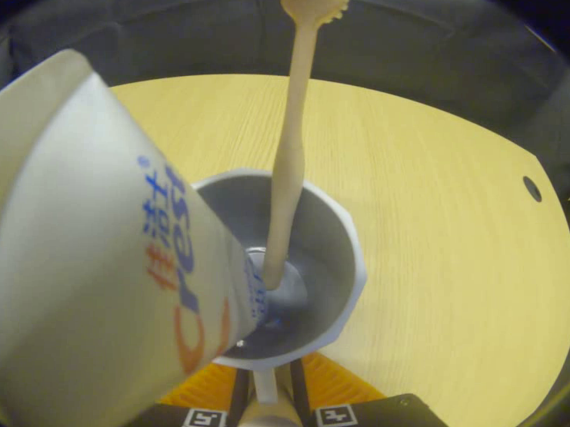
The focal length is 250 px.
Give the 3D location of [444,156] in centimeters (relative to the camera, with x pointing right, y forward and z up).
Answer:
(20.5, 26.2, 8.8)

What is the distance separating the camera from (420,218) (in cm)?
20.6

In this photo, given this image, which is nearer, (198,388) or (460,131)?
(198,388)

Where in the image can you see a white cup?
(311,275)

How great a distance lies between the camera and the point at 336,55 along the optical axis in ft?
1.12

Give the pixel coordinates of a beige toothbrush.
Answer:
(290, 144)

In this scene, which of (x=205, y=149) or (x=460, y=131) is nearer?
(x=205, y=149)

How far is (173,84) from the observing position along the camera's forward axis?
33.4cm

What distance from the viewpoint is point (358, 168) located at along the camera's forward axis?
235mm

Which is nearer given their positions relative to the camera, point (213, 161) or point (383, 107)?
point (213, 161)

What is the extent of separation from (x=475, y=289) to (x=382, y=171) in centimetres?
16.1

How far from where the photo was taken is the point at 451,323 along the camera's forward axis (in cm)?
15.3

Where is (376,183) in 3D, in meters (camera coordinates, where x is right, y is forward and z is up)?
(0.088, 0.225, 0.033)

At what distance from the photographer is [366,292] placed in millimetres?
168

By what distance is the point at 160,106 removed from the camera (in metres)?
0.29

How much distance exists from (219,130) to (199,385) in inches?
10.55

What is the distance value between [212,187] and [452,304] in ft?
0.69

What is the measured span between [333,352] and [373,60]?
0.47 meters

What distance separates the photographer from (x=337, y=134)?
264mm

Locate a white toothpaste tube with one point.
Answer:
[81,259]
